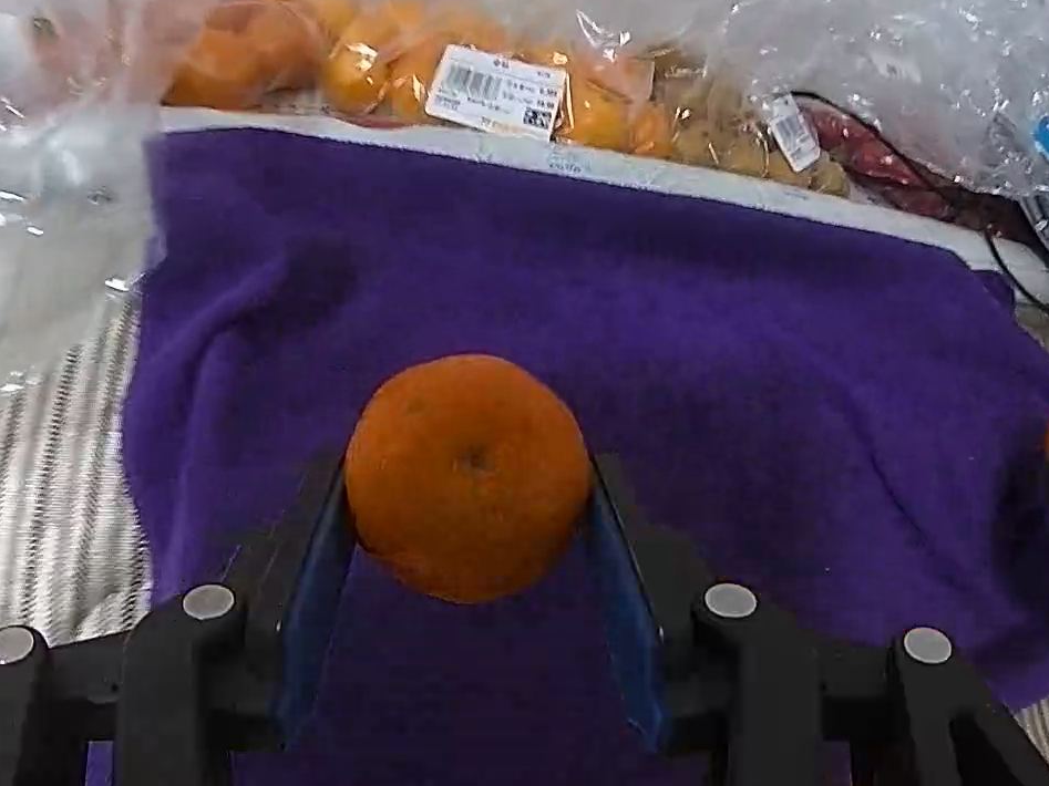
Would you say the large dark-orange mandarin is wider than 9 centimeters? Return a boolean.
false

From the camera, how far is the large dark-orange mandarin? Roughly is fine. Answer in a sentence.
From where the picture was taken, the large dark-orange mandarin is about 10 centimeters away.

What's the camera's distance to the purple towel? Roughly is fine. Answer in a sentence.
The camera is separated from the purple towel by 23 centimeters.

